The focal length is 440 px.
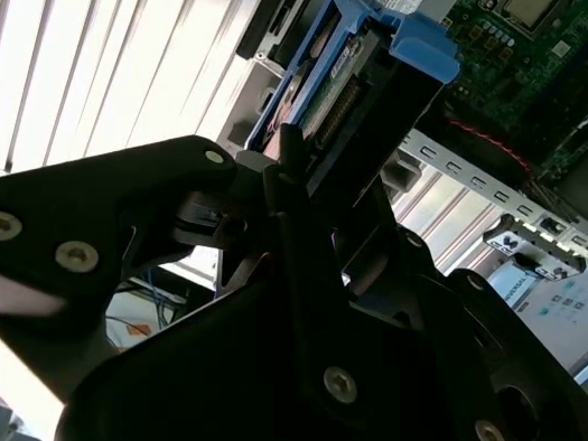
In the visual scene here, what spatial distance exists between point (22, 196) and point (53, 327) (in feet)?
0.078

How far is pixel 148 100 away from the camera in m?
0.468

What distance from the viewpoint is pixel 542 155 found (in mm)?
390

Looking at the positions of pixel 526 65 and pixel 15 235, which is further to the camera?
pixel 526 65

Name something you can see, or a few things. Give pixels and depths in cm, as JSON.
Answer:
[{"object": "disk", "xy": [365, 64], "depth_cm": 12.7}]

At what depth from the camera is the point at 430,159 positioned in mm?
301

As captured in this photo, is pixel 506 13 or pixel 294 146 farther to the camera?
pixel 506 13

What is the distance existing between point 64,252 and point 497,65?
1.439ft

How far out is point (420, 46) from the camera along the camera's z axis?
4.32 inches

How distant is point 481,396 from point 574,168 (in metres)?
0.472

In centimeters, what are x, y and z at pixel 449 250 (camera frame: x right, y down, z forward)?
(19.3, 3.7, 55.3)

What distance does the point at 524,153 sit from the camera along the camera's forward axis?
0.411 meters

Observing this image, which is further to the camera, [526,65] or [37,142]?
[37,142]

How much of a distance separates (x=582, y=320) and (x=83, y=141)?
0.657m

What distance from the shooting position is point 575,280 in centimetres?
53.5

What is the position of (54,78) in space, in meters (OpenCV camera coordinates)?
(-0.255, -0.151, 0.460)

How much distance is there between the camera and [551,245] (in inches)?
15.36

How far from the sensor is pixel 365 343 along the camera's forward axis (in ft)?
0.272
